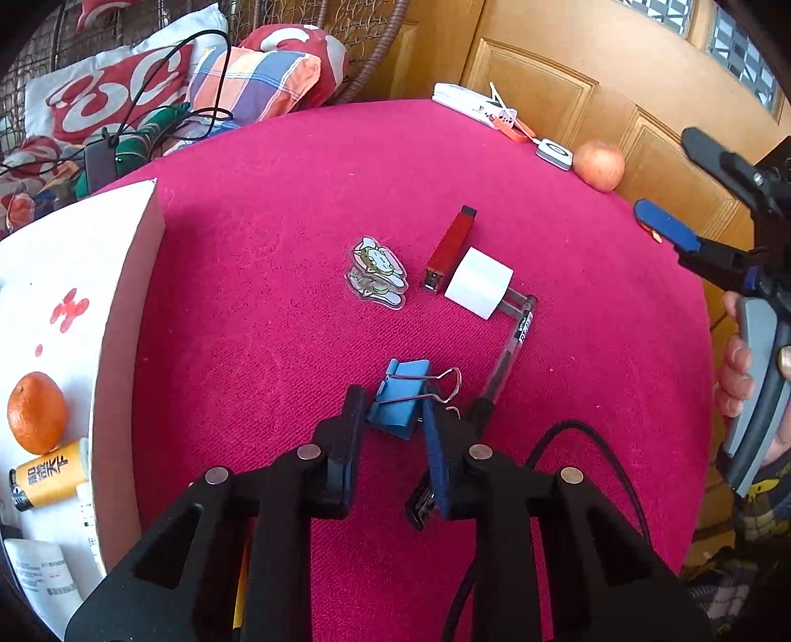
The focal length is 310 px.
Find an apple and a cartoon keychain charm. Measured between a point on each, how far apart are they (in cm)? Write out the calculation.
Apple: pixel (598, 166), depth ≈ 32.3 cm
Cartoon keychain charm: pixel (377, 270), depth ≈ 15.3 cm
Difference in the image plane ≈ 36.8 cm
Depth difference = 32.3 - 15.3 = 17.0 cm
Distance = sqrt(difference in the image plane^2 + depth difference^2) = sqrt(36.8^2 + 17.0^2) = 40.5 cm
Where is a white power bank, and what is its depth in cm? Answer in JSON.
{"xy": [474, 104], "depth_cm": 41.0}
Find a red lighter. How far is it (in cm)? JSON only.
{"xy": [451, 248], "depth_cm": 17.3}
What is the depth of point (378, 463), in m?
0.12
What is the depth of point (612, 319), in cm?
19.3
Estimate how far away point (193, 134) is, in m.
0.32
